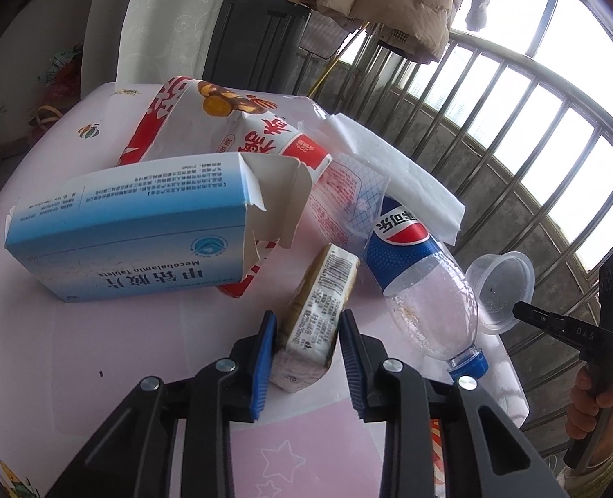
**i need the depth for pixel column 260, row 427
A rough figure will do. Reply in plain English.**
I'd estimate 113 mm.

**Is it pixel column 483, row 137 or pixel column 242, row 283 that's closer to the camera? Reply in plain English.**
Pixel column 242, row 283 is nearer the lens.

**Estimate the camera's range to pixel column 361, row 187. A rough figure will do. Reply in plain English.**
Around 173 mm.

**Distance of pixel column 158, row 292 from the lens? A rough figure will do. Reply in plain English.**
143 mm or so.

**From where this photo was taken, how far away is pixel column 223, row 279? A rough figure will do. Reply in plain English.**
Its depth is about 139 mm.

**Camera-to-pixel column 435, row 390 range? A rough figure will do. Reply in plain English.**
Approximately 69 mm.

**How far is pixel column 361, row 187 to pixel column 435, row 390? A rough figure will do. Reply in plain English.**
I'd say 139 mm.

